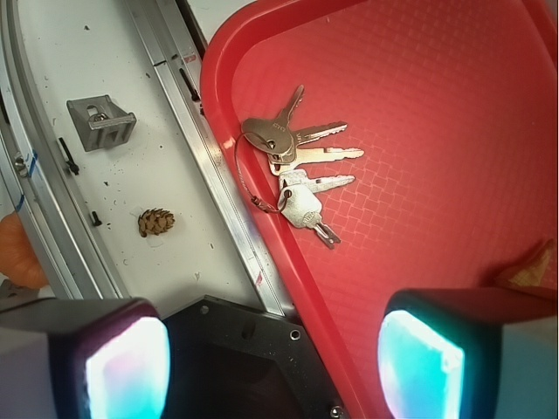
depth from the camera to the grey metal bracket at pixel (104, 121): 171 millimeters
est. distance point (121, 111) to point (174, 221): 86 millimeters
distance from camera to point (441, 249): 199 millimeters
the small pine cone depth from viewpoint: 199 millimeters
